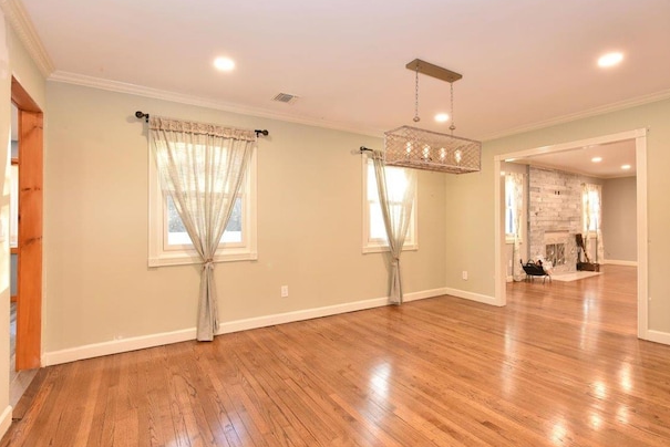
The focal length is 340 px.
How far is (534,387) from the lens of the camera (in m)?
2.59

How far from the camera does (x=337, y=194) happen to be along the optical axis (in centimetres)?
471

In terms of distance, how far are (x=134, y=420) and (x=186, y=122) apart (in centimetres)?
277

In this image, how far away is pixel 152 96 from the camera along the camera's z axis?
352 centimetres

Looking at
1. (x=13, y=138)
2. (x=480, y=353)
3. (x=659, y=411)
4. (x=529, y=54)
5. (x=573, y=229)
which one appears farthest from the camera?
(x=573, y=229)

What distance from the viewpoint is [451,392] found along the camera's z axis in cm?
254

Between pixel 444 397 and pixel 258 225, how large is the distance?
2.69 meters

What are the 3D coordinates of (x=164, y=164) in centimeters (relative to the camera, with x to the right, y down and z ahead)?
(-176, -61, 354)

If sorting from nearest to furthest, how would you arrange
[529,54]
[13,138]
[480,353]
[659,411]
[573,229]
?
[659,411] → [529,54] → [480,353] → [13,138] → [573,229]

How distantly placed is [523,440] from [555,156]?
22.2 ft

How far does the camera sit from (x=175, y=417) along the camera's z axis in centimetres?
225

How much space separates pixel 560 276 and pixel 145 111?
29.3 feet

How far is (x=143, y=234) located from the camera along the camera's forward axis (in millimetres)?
3486

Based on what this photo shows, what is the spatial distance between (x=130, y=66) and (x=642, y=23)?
3.95 metres

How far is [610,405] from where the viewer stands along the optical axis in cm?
232

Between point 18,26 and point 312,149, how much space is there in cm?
288

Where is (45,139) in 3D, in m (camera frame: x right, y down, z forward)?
(-2.58, -0.75, 3.08)

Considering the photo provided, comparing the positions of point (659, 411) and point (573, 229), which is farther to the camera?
point (573, 229)

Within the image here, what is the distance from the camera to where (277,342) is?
364cm

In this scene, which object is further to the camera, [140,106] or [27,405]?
[140,106]

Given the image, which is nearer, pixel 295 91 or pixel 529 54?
pixel 529 54

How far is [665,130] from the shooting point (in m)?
3.52

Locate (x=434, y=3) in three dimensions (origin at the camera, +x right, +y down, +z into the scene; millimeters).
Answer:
(624, -1371, 2108)
